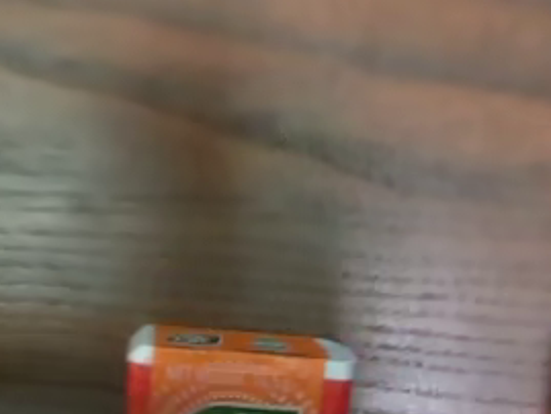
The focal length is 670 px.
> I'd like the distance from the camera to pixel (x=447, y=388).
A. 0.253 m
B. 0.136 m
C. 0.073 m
B
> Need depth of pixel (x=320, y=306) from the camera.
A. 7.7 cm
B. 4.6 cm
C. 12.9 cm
C
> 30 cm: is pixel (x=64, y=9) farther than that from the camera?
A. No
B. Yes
A
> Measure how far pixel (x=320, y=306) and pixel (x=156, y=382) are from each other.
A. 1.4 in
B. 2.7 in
A
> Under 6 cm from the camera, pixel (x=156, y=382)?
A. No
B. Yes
A
